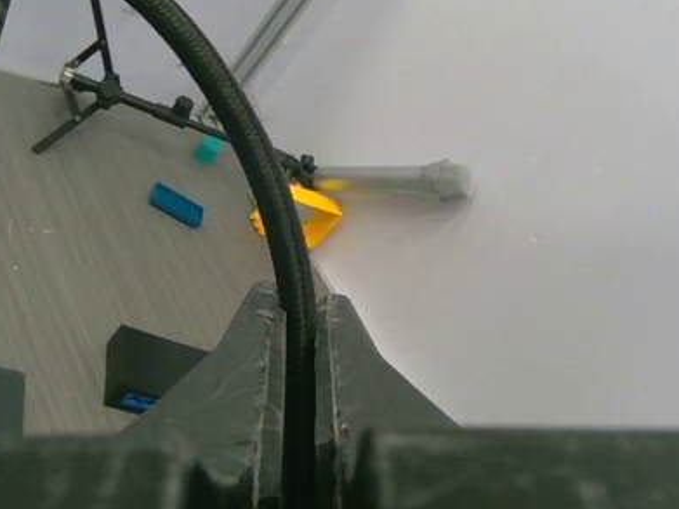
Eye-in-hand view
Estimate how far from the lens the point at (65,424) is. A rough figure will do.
Maybe 56 centimeters.
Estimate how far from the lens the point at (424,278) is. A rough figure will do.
Maybe 90 centimeters.
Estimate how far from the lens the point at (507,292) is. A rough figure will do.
Maybe 83 centimeters.
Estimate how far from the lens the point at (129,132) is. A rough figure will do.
Maybe 90 centimeters.
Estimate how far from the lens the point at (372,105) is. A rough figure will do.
Maybe 96 centimeters.
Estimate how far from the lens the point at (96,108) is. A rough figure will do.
Maybe 81 centimeters.
